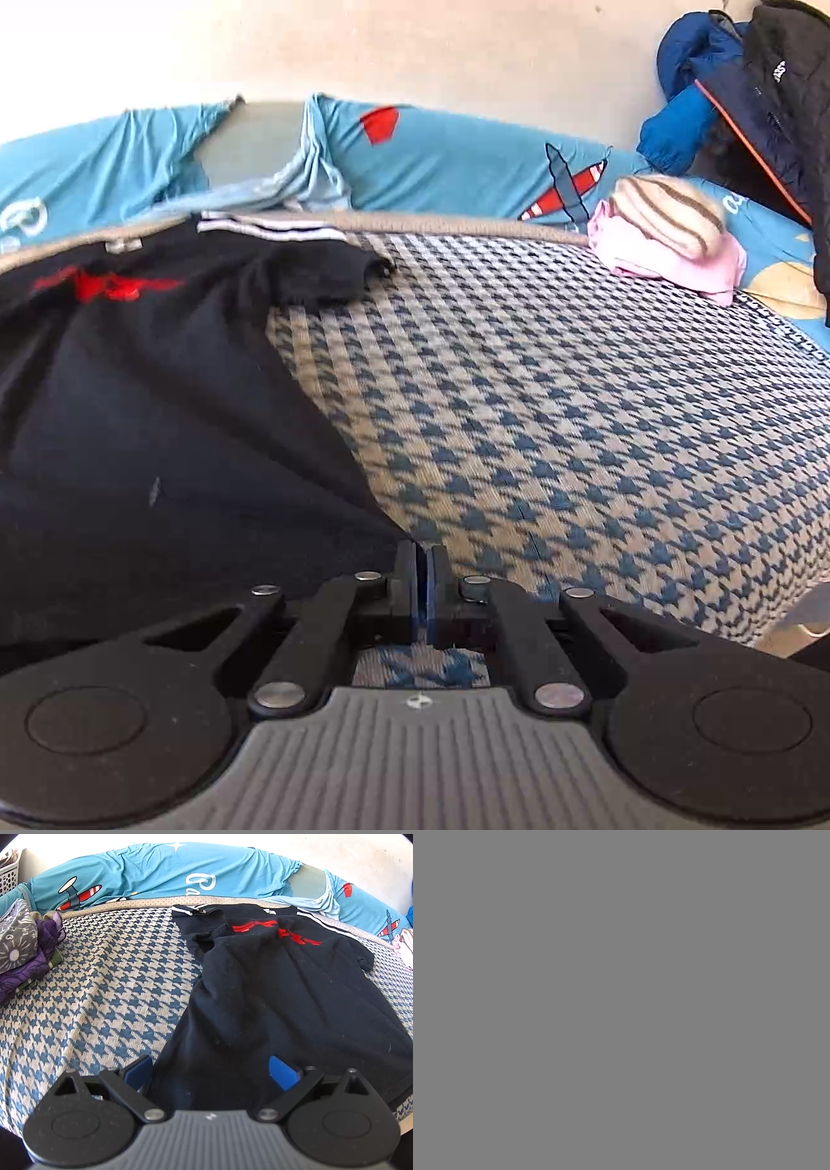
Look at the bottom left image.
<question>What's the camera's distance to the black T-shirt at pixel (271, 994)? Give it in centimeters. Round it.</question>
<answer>roughly 22 cm</answer>
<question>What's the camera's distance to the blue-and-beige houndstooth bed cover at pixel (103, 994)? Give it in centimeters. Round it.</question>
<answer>roughly 22 cm</answer>
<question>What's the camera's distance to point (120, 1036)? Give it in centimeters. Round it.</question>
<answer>roughly 18 cm</answer>
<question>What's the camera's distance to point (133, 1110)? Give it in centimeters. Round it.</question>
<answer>roughly 6 cm</answer>
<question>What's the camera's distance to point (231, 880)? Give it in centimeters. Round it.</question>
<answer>roughly 42 cm</answer>
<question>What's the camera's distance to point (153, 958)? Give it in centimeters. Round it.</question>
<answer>roughly 28 cm</answer>
